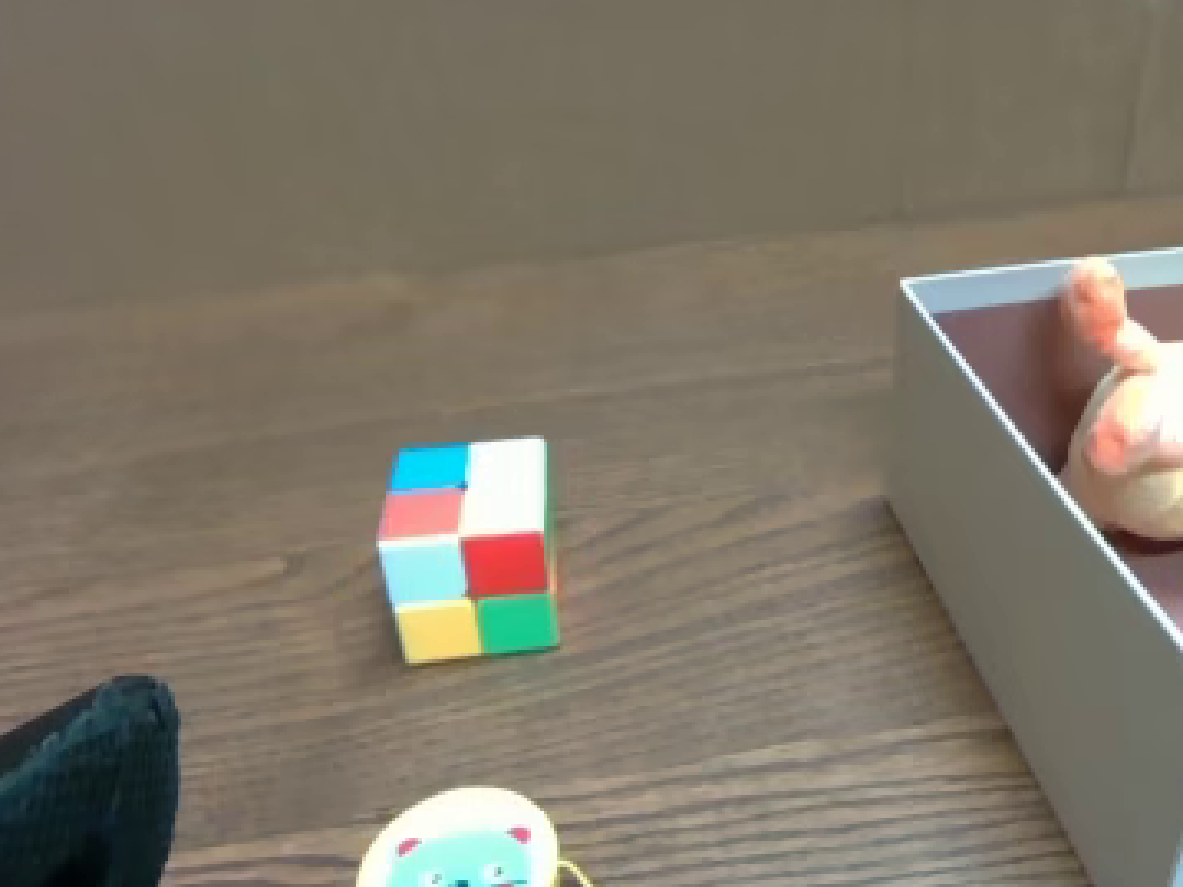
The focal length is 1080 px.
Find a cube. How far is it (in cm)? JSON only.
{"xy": [462, 512], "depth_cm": 32.4}
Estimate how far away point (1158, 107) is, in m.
0.64
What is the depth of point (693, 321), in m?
0.54
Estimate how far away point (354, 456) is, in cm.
44.3
